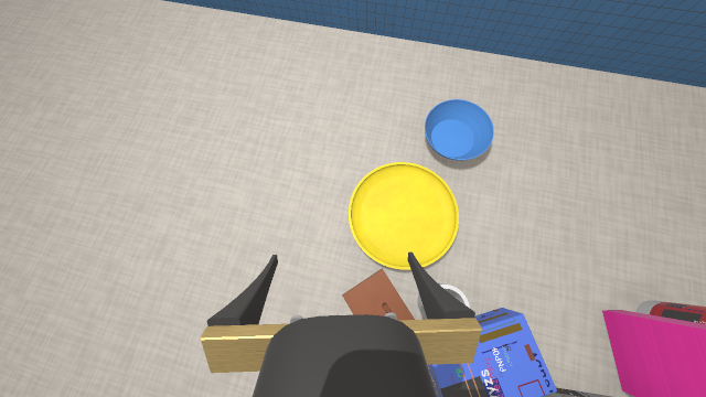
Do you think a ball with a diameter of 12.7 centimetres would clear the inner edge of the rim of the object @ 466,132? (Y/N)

N

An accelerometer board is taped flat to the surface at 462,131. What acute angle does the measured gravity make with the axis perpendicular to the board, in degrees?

roughly 0 degrees

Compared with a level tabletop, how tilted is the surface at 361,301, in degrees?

roughly 0 degrees

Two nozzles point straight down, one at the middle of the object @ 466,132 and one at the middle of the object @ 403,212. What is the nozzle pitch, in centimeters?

roughly 13.9 centimetres

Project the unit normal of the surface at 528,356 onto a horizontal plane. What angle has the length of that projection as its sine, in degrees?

roughly 0 degrees

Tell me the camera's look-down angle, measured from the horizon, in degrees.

roughly 75 degrees

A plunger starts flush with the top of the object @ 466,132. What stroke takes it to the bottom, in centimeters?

roughly 2.6 centimetres

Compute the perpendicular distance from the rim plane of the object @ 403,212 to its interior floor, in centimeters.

roughly 1.1 centimetres

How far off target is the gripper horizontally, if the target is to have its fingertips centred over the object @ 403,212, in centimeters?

roughly 8.9 centimetres

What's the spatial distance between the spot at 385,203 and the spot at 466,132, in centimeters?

roughly 16.1 centimetres

